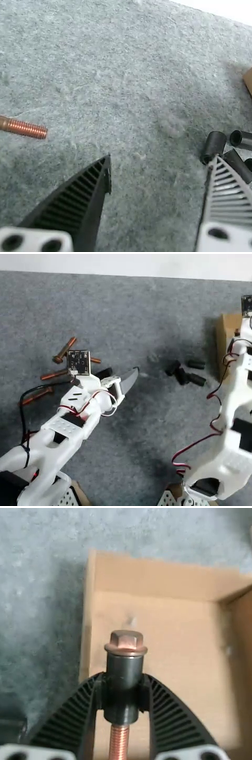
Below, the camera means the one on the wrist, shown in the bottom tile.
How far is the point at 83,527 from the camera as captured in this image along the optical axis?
24.4 cm

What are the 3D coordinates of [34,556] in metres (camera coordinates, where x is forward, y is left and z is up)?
(0.219, 0.082, 0.070)

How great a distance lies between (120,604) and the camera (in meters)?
0.219

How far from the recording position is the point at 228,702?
21.0 centimetres

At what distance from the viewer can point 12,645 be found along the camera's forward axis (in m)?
0.188

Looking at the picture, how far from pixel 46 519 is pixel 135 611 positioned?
126 mm

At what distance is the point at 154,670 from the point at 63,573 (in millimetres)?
121

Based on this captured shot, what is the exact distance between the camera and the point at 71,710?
0.093 m

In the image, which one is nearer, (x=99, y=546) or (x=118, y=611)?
(x=118, y=611)

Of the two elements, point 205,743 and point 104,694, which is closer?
point 205,743

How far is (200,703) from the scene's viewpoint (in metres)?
0.204

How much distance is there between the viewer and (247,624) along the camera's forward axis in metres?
0.212

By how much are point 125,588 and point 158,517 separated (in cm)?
11.9

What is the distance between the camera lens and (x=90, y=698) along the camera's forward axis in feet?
0.331

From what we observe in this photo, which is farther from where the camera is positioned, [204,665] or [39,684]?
[204,665]

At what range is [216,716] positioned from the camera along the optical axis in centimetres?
20.3

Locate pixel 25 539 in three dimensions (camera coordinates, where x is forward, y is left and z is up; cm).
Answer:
(22.4, 9.2, 8.7)

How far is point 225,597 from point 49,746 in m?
0.209

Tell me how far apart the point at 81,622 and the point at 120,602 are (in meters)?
0.041

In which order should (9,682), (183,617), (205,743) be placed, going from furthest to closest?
(183,617)
(9,682)
(205,743)

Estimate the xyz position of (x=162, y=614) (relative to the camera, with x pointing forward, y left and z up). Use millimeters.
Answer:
(226, -35, 19)

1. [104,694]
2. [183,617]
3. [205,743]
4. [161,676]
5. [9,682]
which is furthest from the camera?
[183,617]
